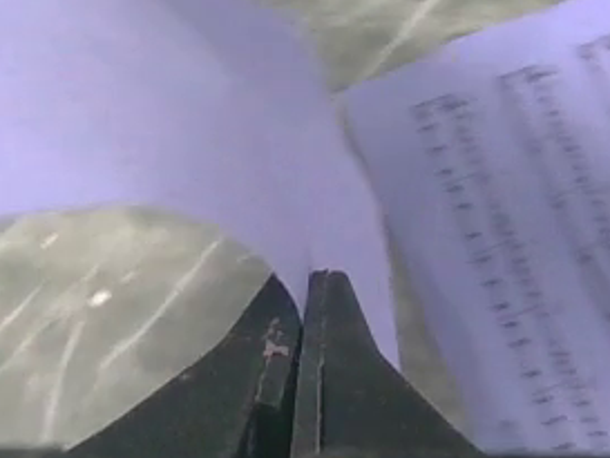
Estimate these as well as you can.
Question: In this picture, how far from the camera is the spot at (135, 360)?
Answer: 44.0 cm

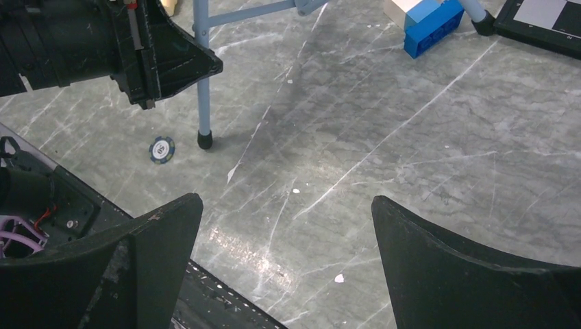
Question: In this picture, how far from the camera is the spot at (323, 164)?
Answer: 34.7 cm

